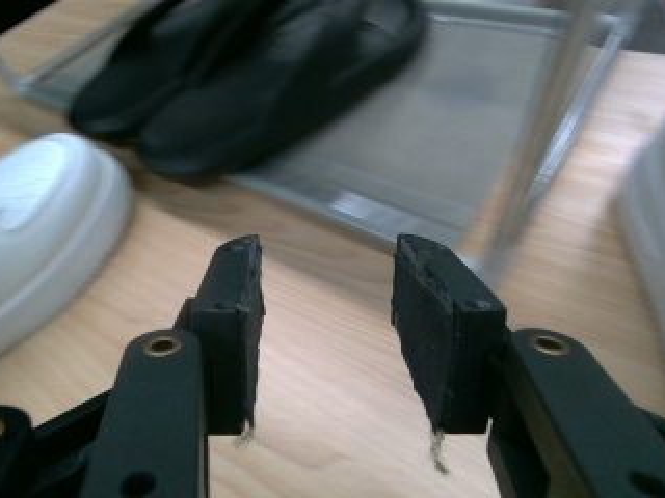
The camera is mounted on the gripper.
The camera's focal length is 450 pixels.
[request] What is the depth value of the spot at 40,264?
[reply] 23.6 centimeters
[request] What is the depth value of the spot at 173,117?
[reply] 30.2 centimeters
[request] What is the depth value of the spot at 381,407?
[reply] 20.6 centimeters
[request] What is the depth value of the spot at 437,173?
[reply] 28.5 centimeters
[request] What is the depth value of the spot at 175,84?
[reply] 32.9 centimeters
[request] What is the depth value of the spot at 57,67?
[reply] 43.7 centimeters
